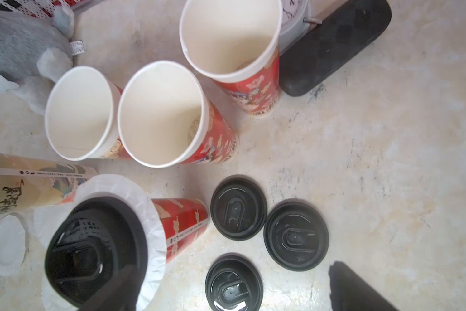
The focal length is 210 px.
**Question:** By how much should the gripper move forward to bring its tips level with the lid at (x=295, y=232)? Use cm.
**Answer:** About 15.8 centimetres along the axis.

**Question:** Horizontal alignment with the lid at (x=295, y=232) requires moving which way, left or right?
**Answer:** I'm going with right.

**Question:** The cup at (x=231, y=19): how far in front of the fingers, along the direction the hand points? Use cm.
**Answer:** 17.7 centimetres ahead.

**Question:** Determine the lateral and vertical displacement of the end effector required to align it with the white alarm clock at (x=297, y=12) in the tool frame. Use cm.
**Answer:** You'd move 8.5 centimetres to the right and 13.1 centimetres up.

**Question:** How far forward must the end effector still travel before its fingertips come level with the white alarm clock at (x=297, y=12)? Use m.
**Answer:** I'd say 0.274 metres.

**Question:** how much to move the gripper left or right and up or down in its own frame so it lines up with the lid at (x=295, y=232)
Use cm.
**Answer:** The in-plane displacement from the gripper axis to the lid at (x=295, y=232) amounts to 8.6 centimetres to the right and 12.1 centimetres down.

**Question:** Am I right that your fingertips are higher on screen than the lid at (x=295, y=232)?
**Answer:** No.

